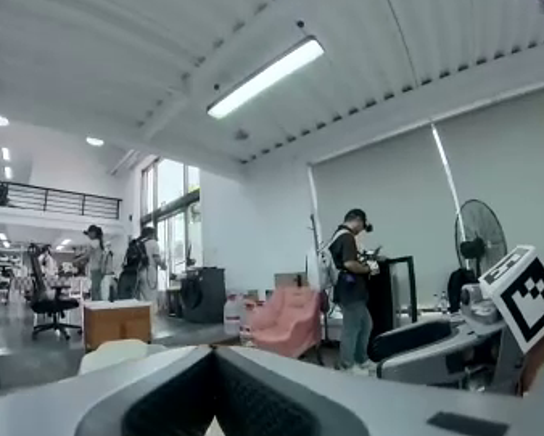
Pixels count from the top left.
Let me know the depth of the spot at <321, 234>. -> 12.0 feet.
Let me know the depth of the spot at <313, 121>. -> 11.0 feet.
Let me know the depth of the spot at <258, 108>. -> 9.5 feet.
